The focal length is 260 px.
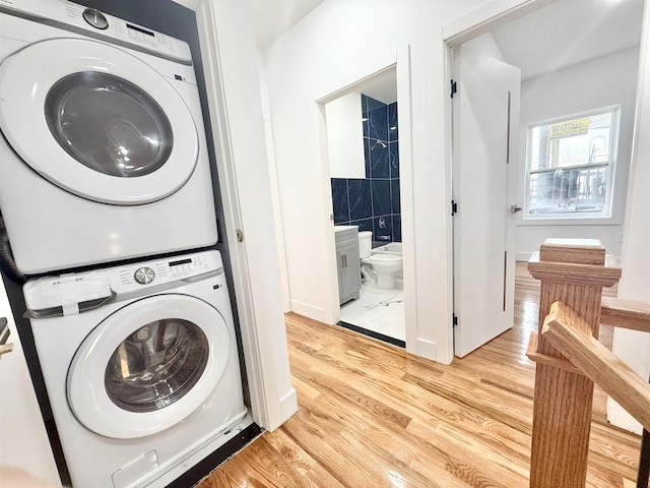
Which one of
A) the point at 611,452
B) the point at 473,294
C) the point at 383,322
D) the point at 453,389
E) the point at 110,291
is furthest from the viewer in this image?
the point at 383,322

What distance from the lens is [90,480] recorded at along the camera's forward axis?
895 mm

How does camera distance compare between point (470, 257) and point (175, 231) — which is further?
point (470, 257)

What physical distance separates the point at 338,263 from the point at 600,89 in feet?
12.9

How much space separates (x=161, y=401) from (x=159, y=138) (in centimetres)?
107

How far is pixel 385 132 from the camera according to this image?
12.8ft

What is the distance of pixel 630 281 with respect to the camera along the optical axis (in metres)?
1.03

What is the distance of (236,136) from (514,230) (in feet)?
6.71

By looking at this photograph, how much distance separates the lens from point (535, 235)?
3.91m

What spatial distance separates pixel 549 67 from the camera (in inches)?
129

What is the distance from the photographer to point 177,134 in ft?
3.42

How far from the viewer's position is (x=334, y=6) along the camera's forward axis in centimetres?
184

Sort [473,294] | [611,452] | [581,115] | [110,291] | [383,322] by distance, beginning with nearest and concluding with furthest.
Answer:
[110,291] < [611,452] < [473,294] < [383,322] < [581,115]

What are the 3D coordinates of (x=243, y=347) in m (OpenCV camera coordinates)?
(-0.40, 0.50, 1.27)

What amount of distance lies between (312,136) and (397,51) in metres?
0.83

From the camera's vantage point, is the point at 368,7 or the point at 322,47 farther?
the point at 322,47

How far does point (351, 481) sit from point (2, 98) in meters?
1.71

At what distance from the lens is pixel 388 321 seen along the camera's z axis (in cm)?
236

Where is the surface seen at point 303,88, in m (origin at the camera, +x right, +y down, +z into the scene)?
(-0.18, -1.28, 2.14)

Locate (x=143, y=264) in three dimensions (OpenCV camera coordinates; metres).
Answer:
(-0.68, 0.08, 0.98)

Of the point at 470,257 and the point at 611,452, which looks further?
the point at 470,257

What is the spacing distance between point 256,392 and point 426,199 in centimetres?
142

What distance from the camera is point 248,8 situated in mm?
1097
